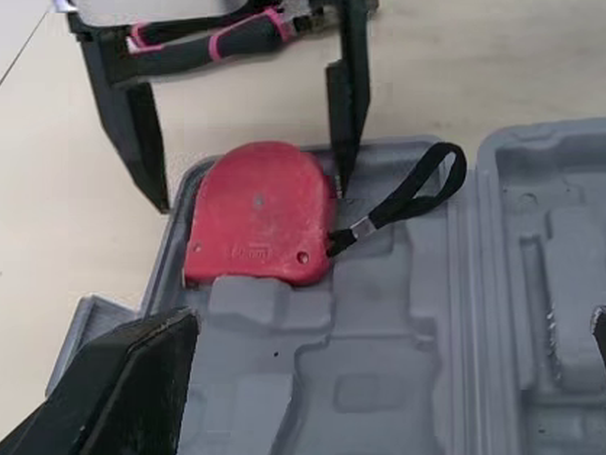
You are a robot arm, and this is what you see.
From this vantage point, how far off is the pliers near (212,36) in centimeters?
33.6 cm.

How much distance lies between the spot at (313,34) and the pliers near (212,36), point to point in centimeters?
5.8 cm.

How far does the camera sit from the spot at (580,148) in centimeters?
20.9 cm.

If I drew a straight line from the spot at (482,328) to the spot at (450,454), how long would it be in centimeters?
4.2 cm.

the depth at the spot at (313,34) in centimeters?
34.0 cm.

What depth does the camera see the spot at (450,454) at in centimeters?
16.1 cm.

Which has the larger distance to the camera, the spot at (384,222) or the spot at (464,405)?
The spot at (384,222).

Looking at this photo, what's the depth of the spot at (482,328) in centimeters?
18.1 cm.

